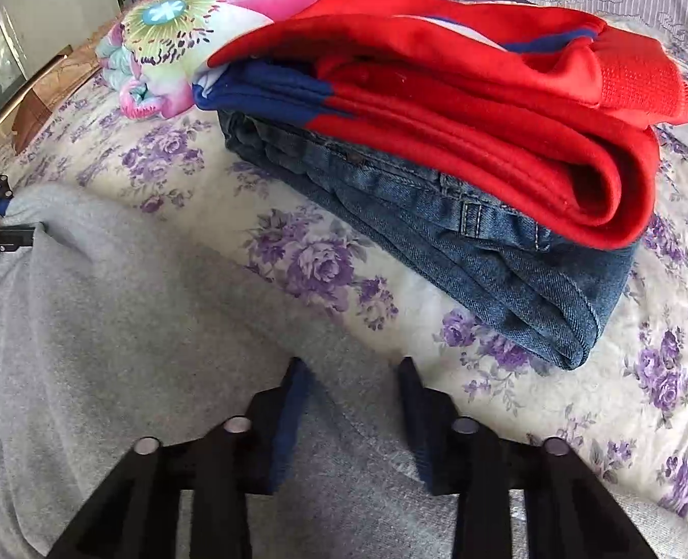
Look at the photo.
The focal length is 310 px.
Q: Along the viewing direction, how far away is the spot at (170,369)? (in metres) Answer in a sentence.
A: It's 0.117 m away.
Q: Straight-line distance, the spot at (170,369) to the spot at (153,57)? (in metres) Tell me briefly.
A: Looks like 0.214 m.
Q: From where this photo was taken, how far away is the spot at (517,154)? (in metres) Tell me briefly.
A: Roughly 0.072 m.
Q: Has the spot at (231,301) got more than 0.07 m of space between it and the camera? True or false?
A: True.
Q: need distance the spot at (392,304) to the spot at (231,301)
(in metres) Tell me briefly.
A: Around 0.070 m, point to point.
Q: Work out how far the spot at (153,57) is from the camera's viewpoint. (in metres) Tell me briefly.
A: 0.154 m or so.
Q: Could you estimate how far the spot at (370,544) is from the camera? (in metres) Tell me briefly.
A: 0.082 m, roughly.
